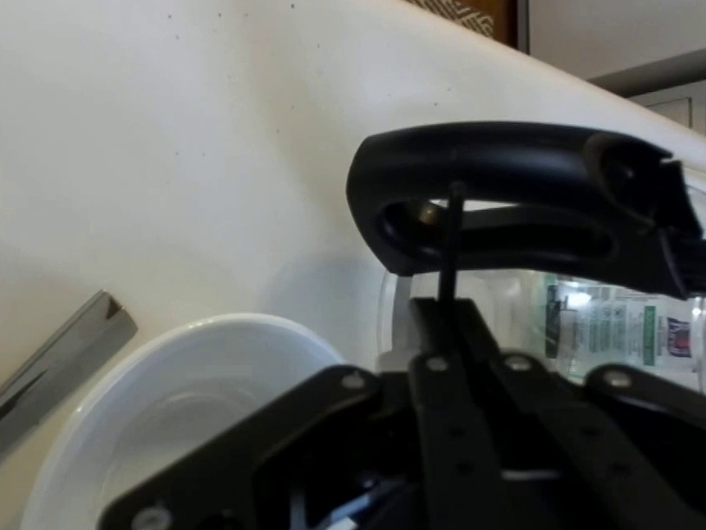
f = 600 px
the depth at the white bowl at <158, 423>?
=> 21.0cm
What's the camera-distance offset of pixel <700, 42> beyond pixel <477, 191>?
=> 137.5cm
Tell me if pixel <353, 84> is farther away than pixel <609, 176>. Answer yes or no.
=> yes
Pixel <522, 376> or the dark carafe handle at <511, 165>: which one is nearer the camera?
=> pixel <522, 376>
